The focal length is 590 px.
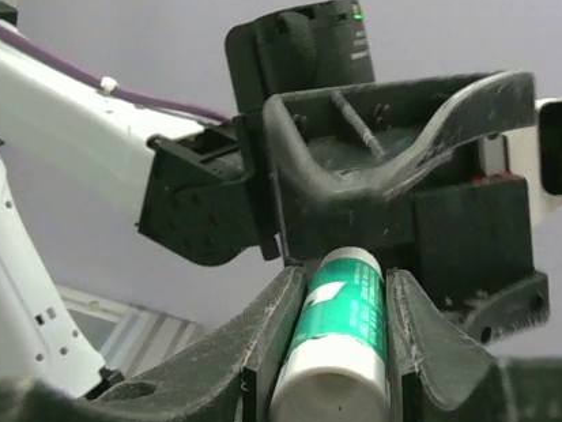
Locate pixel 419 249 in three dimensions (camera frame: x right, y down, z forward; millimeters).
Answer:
(53, 15, 220)

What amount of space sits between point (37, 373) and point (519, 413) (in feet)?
1.55

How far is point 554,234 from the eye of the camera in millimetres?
673

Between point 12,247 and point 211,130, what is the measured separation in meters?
0.19

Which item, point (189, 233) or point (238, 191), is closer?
point (238, 191)

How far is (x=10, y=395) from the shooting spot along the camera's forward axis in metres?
0.04

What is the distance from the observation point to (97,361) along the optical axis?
19.29 inches

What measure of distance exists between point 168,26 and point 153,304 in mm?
359

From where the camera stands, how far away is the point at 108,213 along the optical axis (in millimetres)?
760

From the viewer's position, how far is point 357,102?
20.3cm

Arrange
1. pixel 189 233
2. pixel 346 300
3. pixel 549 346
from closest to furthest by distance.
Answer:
1. pixel 346 300
2. pixel 189 233
3. pixel 549 346

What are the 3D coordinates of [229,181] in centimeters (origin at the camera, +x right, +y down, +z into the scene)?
(-2.5, -1.5, 31.0)

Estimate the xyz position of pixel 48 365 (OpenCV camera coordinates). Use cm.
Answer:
(-16.6, 11.2, 45.8)

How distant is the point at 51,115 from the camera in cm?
36.0

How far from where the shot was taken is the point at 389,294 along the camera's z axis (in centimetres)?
12.4

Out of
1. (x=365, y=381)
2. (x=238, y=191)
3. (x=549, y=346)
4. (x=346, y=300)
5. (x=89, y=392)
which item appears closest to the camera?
(x=365, y=381)

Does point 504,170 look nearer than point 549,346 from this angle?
Yes

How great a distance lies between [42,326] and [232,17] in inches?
14.02

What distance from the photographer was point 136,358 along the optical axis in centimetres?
73.1

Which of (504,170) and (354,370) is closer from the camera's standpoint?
(354,370)

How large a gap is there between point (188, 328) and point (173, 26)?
384 millimetres

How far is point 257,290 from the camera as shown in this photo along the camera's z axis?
0.77 metres

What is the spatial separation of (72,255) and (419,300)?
2.423 feet
